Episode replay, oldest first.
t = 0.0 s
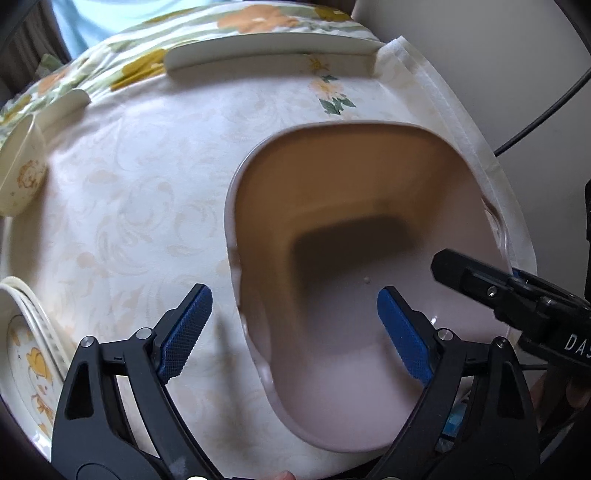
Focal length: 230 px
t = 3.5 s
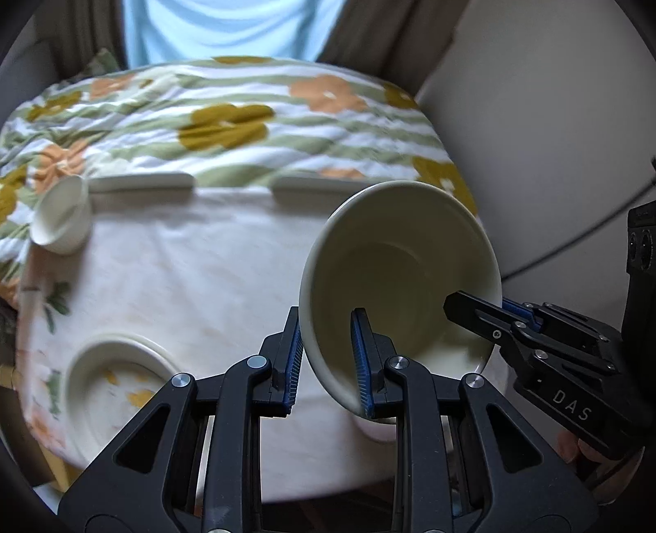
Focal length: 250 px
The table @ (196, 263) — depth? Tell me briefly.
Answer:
The camera is 296 mm from the table @ (196, 263).
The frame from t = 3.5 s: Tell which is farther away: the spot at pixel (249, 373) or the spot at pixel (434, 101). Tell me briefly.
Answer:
It's the spot at pixel (434, 101).
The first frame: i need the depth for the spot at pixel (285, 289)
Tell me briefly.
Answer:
145 mm.
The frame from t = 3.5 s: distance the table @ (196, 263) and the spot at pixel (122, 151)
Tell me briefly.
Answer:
That's roughly 609 mm.
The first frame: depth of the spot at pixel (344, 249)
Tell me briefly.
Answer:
Around 161 mm.
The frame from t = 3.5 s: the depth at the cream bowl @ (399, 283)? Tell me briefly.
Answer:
It's 160 mm away.
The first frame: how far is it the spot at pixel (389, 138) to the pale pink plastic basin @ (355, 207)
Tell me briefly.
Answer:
That's roughly 61 mm.
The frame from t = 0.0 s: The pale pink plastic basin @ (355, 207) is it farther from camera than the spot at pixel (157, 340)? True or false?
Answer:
true
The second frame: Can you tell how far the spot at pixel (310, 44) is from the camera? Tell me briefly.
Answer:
About 1011 mm from the camera.
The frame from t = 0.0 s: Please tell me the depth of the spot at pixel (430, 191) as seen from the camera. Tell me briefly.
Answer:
151 mm.
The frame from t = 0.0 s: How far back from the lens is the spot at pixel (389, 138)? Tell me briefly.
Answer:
The depth is 120 mm.
